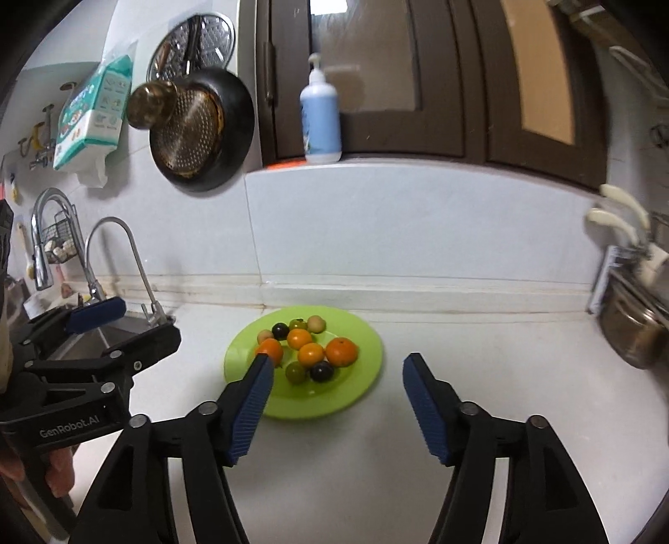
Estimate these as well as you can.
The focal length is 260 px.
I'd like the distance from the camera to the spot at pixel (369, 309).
It's 444mm away.
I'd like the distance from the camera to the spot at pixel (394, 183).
It's 349mm away.
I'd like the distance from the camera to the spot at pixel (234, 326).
It's 426mm away.
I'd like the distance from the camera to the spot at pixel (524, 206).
It's 325mm away.
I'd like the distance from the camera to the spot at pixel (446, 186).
It's 338mm away.
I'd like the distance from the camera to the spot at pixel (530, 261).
It's 367mm away.
